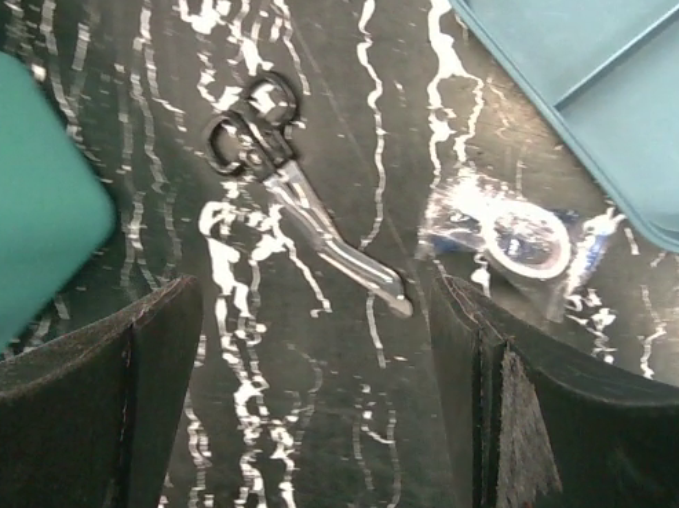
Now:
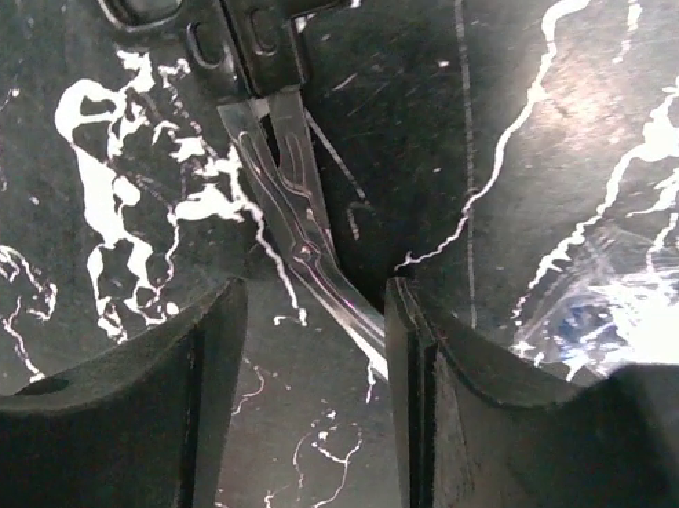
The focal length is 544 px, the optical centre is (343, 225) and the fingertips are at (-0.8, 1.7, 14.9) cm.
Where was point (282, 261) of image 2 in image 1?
[307, 266]
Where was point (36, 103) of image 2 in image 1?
[193, 221]
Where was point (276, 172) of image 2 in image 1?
[297, 203]
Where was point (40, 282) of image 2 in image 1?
[195, 335]
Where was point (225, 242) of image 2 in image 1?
[279, 268]
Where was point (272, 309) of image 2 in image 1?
[309, 306]
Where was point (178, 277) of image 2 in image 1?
[262, 300]
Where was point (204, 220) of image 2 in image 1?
[268, 258]
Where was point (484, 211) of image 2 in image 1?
[386, 197]
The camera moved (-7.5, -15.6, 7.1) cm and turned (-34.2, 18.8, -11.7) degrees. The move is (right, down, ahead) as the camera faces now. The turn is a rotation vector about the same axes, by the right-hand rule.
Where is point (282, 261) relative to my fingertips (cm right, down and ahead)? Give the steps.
Same point in image 1: (307, 266)
Lens distortion: small
Without the rotation = (307, 266) rotated by (34.2, -18.8, 11.7) degrees = (120, -135)
Disparity in y = -135 - 261 = -396 px
Pixels from centre = -135 - 225 = -360 px
Depth = (focal length * move down - pixels from centre * move ahead) / disparity = (544 * (-15.6) - (-360) * 7.1) / (-396) = (-8486.4 - (-2556)) / (-396) = -5930.4 / (-396) = 15.0 cm
Right of the camera = (x - centre x) * depth / focal length = (282 - 343) * 15.0 / 544 = -1.7 cm
Down from the camera = (y - centre y) * depth / focal length = (261 - 225) * 15.0 / 544 = 1.0 cm
Offset = (right, down, depth) - fingertips = (-1.7, 1.0, 15.0) - (-0.8, 1.7, 14.9) = (-0.9, -0.7, 0.1) cm
Would the fingertips close on that exact spot? maybe
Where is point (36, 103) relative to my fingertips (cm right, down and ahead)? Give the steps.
Same point in image 1: (193, 221)
Lens distortion: small
Without the rotation = (193, 221) rotated by (34.2, -18.8, 11.7) degrees = (-57, -268)
Disparity in y = -268 - 103 = -371 px
Pixels from centre = -268 - 225 = -493 px
Depth = (focal length * move down - pixels from centre * move ahead) / disparity = (544 * (-15.6) - (-493) * 7.1) / (-371) = (-8486.4 - (-3500.3)) / (-371) = -4986.1 / (-371) = 13.4 cm
Right of the camera = (x - centre x) * depth / focal length = (36 - 343) * 13.4 / 544 = -7.6 cm
Down from the camera = (y - centre y) * depth / focal length = (103 - 225) * 13.4 / 544 = -3.0 cm
Offset = (right, down, depth) - fingertips = (-7.6, -3.0, 13.4) - (-0.8, 1.7, 14.9) = (-6.8, -4.7, -1.5) cm
Would the fingertips close on that exact spot? no
